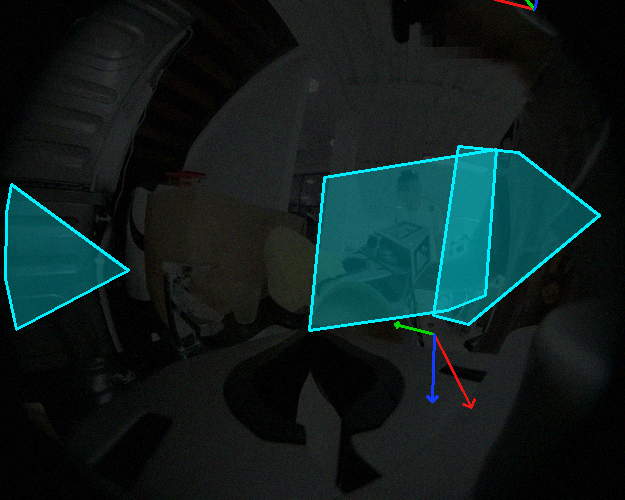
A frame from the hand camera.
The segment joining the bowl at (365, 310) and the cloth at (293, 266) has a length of 86 mm.
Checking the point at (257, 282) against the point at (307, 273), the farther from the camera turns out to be the point at (257, 282).
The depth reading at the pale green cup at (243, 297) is 332 mm.
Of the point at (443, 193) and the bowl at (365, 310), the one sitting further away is the point at (443, 193).
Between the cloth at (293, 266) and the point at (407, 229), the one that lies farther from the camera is the point at (407, 229).
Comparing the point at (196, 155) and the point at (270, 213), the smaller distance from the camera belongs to the point at (270, 213).
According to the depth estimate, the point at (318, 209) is 4401 mm from the camera.
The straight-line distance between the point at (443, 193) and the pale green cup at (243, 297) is 4377 mm.
